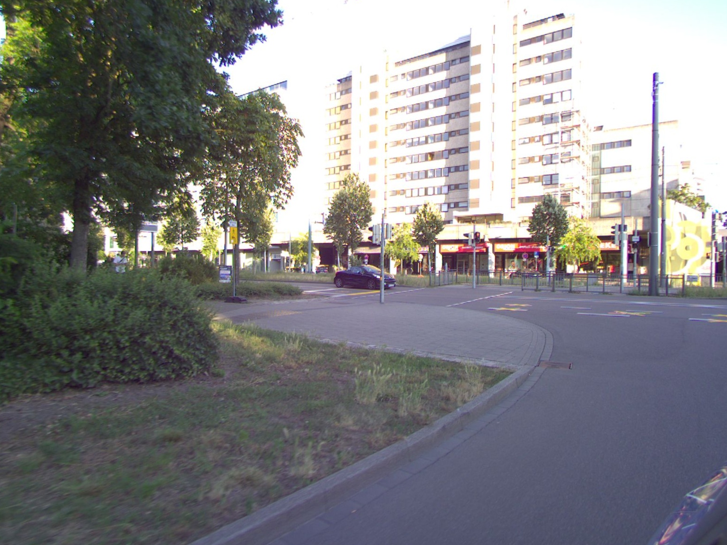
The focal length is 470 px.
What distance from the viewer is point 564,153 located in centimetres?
6584

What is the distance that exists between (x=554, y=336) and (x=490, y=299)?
920cm

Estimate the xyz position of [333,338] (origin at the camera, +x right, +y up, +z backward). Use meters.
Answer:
(-0.63, -1.31, -9.59)

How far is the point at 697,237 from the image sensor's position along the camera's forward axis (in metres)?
47.7

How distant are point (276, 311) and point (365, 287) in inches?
557

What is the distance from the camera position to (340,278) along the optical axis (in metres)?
28.2

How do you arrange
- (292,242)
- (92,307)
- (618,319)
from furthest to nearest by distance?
(292,242) > (618,319) > (92,307)

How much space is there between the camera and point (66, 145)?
27.6 feet

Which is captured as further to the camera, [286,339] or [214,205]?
[214,205]

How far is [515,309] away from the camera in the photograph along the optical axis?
15838 millimetres

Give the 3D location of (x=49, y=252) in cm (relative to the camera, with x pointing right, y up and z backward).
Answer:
(-416, 26, -585)

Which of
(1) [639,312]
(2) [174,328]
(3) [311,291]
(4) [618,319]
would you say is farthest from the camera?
(3) [311,291]

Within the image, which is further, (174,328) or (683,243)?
(683,243)

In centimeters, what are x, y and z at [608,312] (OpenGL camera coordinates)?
(741, -117, -1479)

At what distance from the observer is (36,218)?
27.6m

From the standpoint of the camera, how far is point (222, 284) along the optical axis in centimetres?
1987

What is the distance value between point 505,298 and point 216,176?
1368 centimetres

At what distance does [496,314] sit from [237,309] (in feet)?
25.3

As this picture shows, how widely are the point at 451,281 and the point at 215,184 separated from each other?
55.7ft

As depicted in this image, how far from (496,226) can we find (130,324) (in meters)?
56.3

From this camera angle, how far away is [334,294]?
73.5ft

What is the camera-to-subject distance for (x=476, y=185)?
230ft

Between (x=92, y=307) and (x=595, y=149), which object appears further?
(x=595, y=149)
